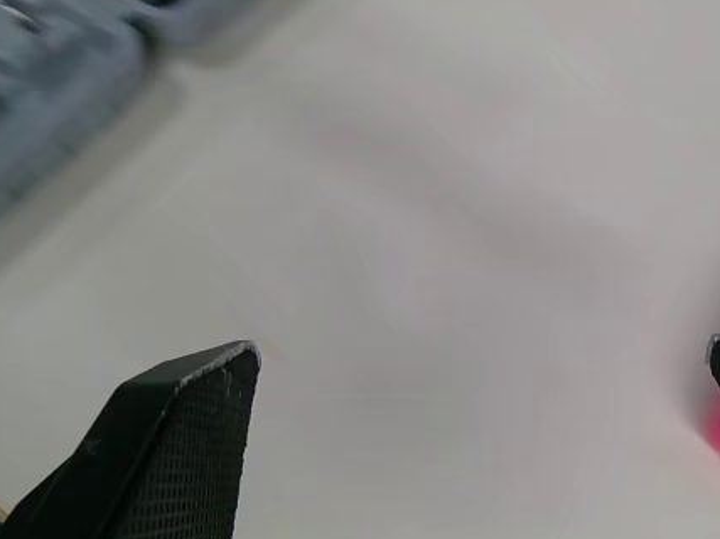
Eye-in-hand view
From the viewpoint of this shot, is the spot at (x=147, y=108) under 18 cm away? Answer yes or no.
No.
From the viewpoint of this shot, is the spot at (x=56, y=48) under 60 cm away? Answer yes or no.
Yes.
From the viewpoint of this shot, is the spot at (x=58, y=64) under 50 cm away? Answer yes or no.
Yes.
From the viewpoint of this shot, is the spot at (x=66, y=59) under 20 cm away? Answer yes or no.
No.
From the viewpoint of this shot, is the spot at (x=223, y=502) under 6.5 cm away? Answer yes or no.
No.
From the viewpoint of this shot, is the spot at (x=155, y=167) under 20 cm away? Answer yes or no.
No.
